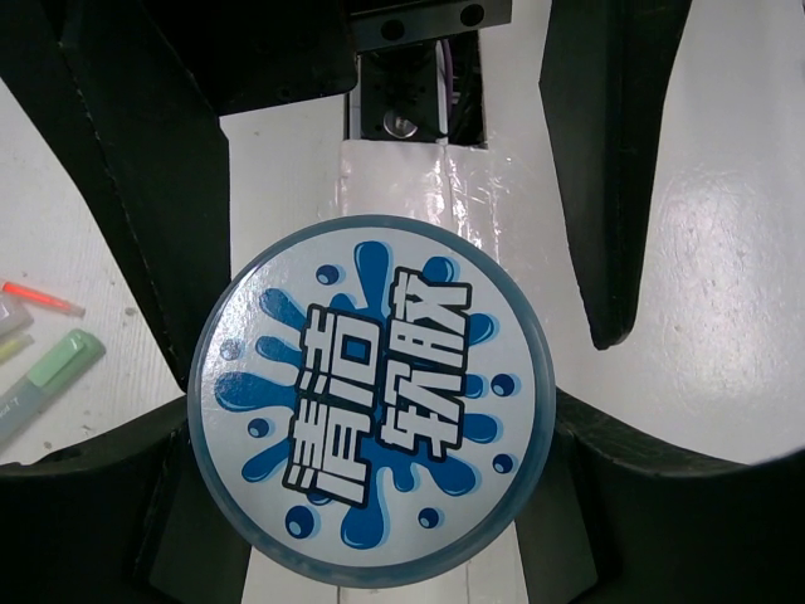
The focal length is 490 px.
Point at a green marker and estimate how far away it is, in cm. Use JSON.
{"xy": [77, 352], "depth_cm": 35.1}
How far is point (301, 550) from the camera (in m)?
0.081
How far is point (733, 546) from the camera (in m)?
0.045
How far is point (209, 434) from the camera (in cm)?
8.4
